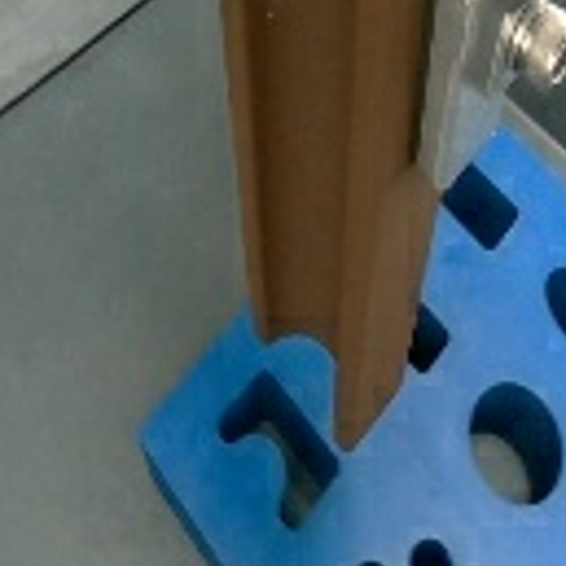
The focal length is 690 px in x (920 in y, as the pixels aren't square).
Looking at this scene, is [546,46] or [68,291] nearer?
[546,46]

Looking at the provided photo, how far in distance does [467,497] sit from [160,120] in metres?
0.256

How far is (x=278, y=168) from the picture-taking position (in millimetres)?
180

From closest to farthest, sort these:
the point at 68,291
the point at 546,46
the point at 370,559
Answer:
the point at 546,46 < the point at 370,559 < the point at 68,291

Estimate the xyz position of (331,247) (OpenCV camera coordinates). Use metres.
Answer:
(0.014, -0.008, 0.193)

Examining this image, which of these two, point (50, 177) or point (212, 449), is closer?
point (212, 449)

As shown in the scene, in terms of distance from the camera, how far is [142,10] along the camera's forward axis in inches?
18.63

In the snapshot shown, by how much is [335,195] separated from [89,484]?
228 millimetres

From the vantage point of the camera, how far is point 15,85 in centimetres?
43.6

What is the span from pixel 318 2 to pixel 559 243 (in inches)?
9.85

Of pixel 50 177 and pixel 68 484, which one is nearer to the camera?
pixel 68 484

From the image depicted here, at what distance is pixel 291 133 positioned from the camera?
170 mm

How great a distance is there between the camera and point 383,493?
30.3cm

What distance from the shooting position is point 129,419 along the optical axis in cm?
36.7

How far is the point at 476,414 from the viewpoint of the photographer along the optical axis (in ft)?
1.114

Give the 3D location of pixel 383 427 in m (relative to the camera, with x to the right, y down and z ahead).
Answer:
(0.046, 0.048, 0.313)

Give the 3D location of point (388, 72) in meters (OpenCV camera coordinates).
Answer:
(0.018, -0.027, 0.114)

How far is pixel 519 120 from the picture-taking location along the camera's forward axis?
17.29 inches

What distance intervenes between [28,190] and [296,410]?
20.4 cm

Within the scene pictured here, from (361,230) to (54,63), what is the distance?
1.175 feet

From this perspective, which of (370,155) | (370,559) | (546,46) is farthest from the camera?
(370,559)

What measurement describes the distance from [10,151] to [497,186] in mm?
292

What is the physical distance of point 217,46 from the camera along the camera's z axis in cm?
46.3
